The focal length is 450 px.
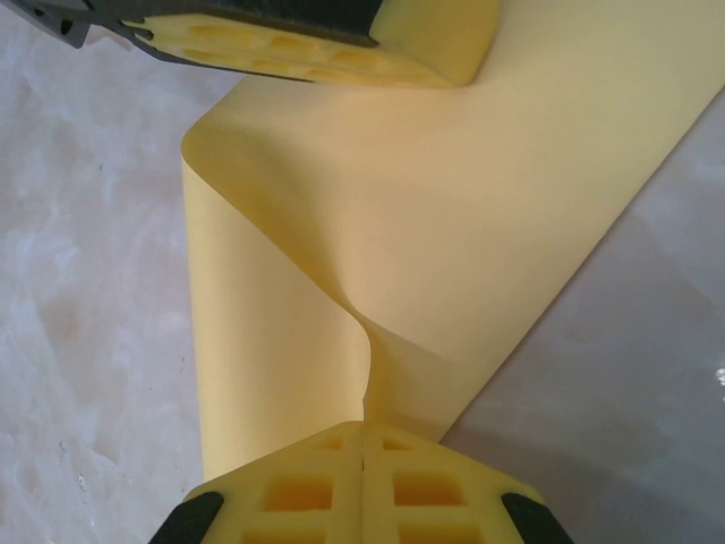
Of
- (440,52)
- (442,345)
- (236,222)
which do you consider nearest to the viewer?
(440,52)

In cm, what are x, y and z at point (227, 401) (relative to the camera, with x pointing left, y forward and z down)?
(3.6, 11.7, 3.3)

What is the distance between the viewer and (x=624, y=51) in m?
0.084

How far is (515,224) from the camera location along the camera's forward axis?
0.092 m

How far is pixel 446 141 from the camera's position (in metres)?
0.099

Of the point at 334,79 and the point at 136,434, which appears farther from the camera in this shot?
the point at 136,434

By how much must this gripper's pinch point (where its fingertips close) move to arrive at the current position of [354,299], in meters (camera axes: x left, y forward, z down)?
(0.003, 0.014, -0.030)

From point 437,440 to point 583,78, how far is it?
8.0 cm

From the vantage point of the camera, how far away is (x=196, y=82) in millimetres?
139

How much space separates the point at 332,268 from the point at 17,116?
175mm

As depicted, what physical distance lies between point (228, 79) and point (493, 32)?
0.259 ft

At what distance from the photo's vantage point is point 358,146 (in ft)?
0.354

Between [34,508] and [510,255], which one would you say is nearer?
[510,255]

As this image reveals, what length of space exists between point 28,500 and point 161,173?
0.134 metres

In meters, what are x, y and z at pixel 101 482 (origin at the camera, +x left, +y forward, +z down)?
(0.088, 0.148, 0.069)

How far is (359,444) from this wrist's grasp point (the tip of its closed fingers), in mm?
15

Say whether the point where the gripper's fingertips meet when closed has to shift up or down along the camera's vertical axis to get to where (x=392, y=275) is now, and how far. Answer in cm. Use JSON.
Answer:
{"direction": "up", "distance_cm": 3.6}

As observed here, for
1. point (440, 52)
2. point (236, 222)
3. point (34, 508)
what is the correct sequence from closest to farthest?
point (440, 52), point (236, 222), point (34, 508)

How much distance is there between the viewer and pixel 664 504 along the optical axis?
7.8 centimetres

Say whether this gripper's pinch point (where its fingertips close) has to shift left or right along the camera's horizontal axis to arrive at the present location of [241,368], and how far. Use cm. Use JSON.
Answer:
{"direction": "left", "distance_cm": 3.2}

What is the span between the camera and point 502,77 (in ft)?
0.307

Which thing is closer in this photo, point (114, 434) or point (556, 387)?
point (556, 387)

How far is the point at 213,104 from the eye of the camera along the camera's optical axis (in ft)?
0.442

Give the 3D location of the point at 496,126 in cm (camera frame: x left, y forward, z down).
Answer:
(-2.8, 9.4, -3.2)

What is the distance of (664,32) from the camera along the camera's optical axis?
0.267 ft

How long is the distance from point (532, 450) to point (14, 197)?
0.217 metres

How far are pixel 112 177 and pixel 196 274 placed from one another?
0.198ft
